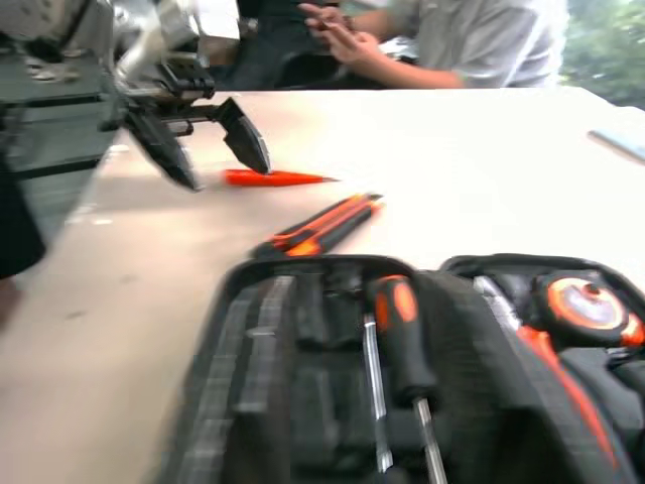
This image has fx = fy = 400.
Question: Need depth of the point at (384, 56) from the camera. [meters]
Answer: roughly 0.894 m

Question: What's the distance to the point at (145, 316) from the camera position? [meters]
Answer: roughly 0.266 m

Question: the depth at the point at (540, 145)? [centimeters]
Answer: roughly 47.0 cm

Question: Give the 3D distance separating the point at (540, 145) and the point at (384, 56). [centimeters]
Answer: roughly 53.2 cm

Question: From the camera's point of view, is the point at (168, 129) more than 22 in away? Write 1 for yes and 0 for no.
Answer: 0

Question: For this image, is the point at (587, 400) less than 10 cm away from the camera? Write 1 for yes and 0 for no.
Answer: 0

